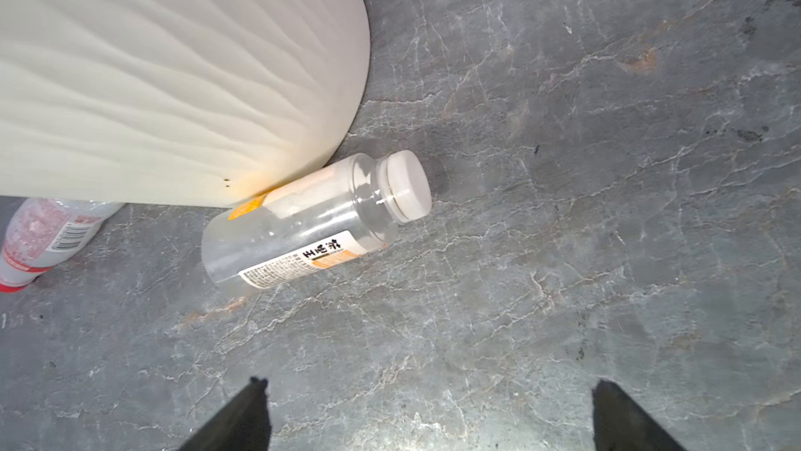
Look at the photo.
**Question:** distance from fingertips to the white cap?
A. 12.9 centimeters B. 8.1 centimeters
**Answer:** A

